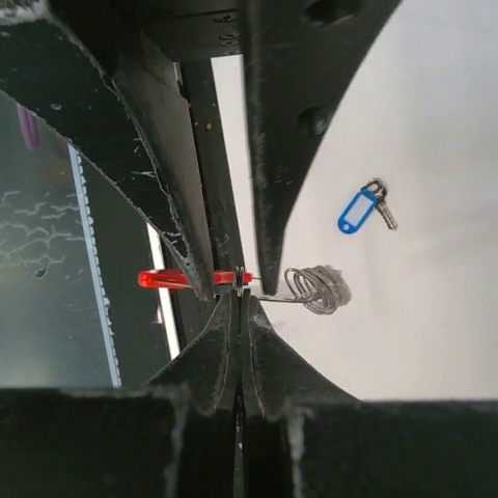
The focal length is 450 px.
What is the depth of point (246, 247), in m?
0.467
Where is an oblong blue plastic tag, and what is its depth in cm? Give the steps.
Location: (361, 206)
Edges: (342, 231), (372, 193)
Apparent size = sqrt((372 - 342)^2 + (231 - 193)^2) = 48 px
Actual size ≈ 4.7 cm
Depth = focal length * actual size / apparent size = 450 * 4.7 / 48 = 44.1 cm
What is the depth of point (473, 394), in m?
0.449
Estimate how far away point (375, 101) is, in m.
0.444
